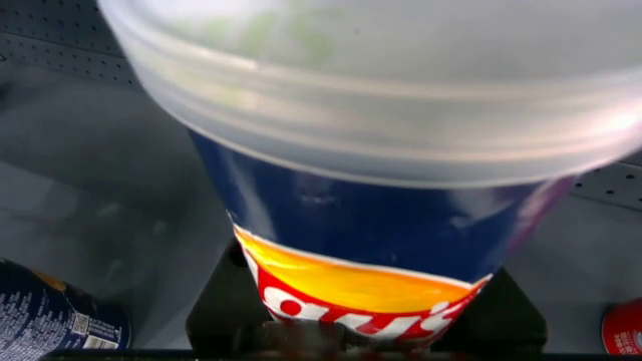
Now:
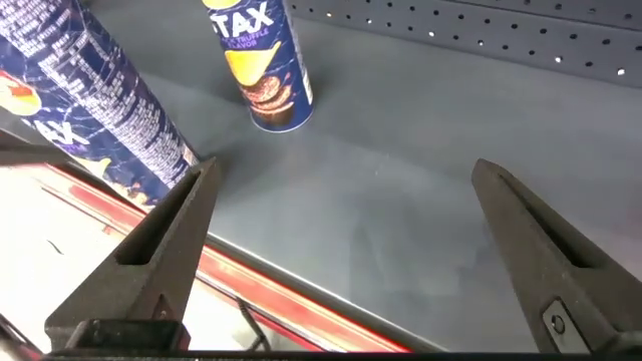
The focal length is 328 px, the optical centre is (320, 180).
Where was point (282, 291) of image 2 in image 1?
out of view
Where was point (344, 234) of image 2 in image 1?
out of view
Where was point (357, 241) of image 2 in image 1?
out of view
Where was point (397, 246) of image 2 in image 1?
out of view
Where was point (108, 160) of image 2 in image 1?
out of view
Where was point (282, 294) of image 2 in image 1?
out of view
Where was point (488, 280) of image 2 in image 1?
out of view
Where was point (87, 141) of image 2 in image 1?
out of view
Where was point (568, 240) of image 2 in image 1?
on the gripper
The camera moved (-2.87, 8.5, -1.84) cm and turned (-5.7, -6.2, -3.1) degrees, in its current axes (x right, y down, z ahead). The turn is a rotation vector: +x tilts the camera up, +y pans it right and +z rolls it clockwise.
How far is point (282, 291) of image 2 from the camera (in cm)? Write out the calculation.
Match in image 1: out of view, so can't triangulate
Estimated depth ≈ 24.6 cm
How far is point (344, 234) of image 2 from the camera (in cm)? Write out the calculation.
Match in image 1: out of view, so can't triangulate
Estimated depth ≈ 25.9 cm
